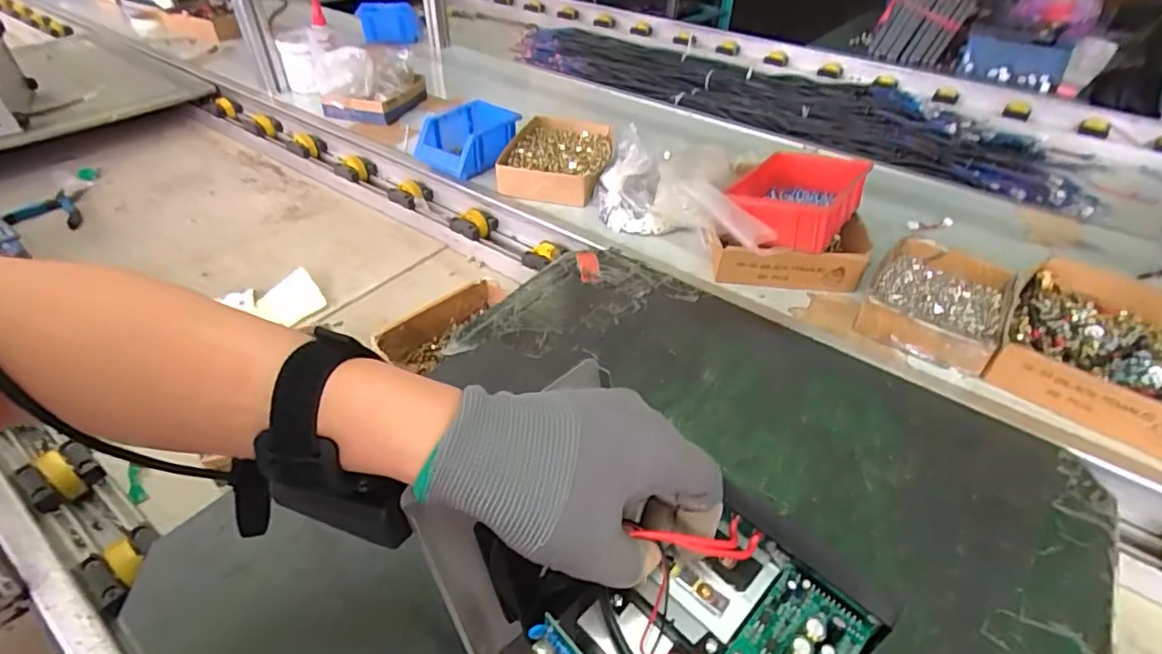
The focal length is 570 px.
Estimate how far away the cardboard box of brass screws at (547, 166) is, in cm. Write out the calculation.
Edge pixels: (496, 161), (611, 161)
Real size ≈ 19.2 cm
Size in the image = 611 − 496 = 115 px
Distance = focal length × real size ÷ size in the image = 570 × 19.2 ÷ 115 = 95.2 cm
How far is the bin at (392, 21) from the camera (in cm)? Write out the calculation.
Edge pixels: (360, 23), (421, 23)
Real size ≈ 14.8 cm
Size in the image = 421 − 360 = 61 px
Distance = focal length × real size ÷ size in the image = 570 × 14.8 ÷ 61 = 138.3 cm
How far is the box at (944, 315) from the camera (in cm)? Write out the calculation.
Edge pixels: (870, 282), (1003, 331)
Real size ≈ 16.9 cm
Size in the image = √((1003 − 870)² + (331 − 282)²) = 142 px
Distance = focal length × real size ÷ size in the image = 570 × 16.9 ÷ 142 = 67.8 cm
